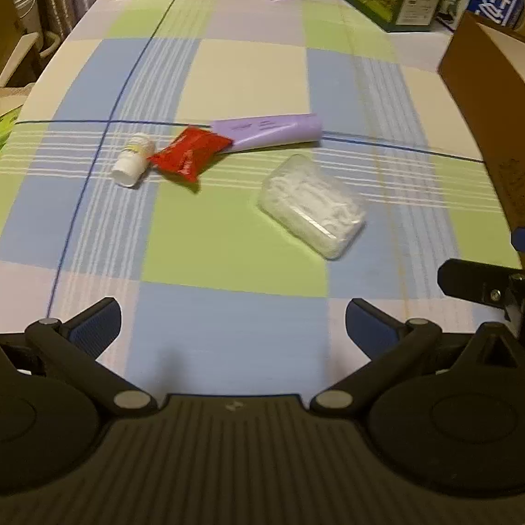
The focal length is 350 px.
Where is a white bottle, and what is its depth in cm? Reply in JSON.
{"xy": [133, 160], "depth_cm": 29.4}
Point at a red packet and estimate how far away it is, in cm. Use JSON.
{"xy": [192, 151], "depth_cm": 29.7}
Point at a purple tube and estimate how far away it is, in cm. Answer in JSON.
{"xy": [273, 131], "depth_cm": 32.9}
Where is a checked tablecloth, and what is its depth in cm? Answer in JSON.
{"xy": [234, 248], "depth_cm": 28.1}
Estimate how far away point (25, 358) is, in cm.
8.0
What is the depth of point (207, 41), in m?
0.427
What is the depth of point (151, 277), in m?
0.263
